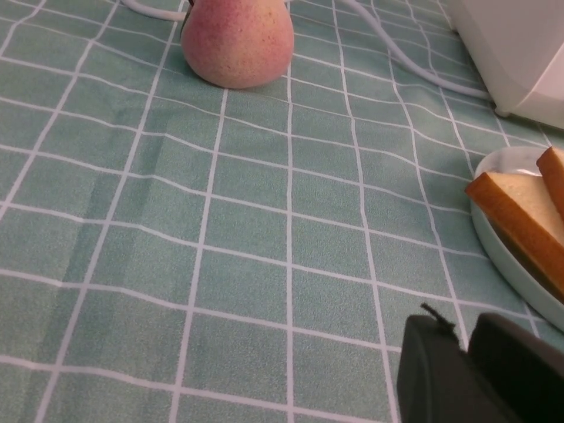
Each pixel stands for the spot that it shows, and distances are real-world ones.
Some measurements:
measured distance pixel (177, 235) to pixel (532, 93):
32.0 cm
camera depth of pixel (280, 321):
23.6 cm
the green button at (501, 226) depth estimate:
No green button in view
pixel of the plate:
(506, 264)
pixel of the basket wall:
Not in view
toast in view:
Yes
